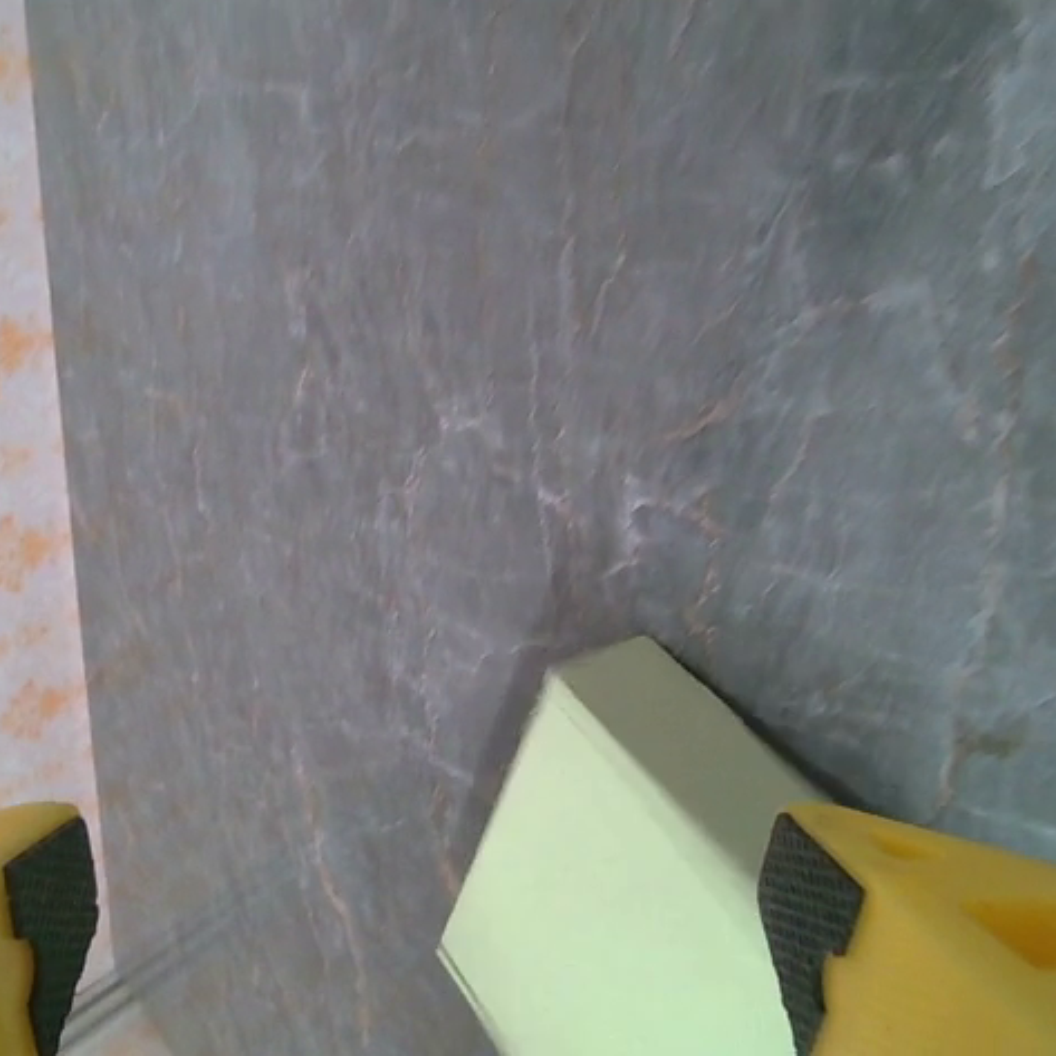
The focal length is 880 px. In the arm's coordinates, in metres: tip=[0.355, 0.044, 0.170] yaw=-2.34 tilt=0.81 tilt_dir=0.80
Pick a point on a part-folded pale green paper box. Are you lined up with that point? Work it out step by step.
Part-folded pale green paper box: pixel (603, 934)
Going straight down, the gripper lands at: (939, 461)
Offset right in the picture: about -0.035 m
Offset up in the picture: about -0.136 m
Picture right, in the arm's axes = (cos(yaw), sin(yaw)) = (cos(-2.34), sin(-2.34)) = (-0.696, -0.718)
Picture up, in the arm's axes = (-sin(yaw), cos(yaw)) = (0.718, -0.696)
Move = offset right * picture right + offset up * picture up = -0.035 * (-0.696, -0.718) + (-0.136) * (0.718, -0.696) = (-0.073, 0.120) m
New position = tip + move = (0.355, 0.044) + (-0.073, 0.120) = (0.282, 0.164) m
Distance to move = sqrt((-0.073)^2 + 0.120^2) = 0.140 m
Lined up (within 0.02 m)? 0.140 >= 0.02, so no
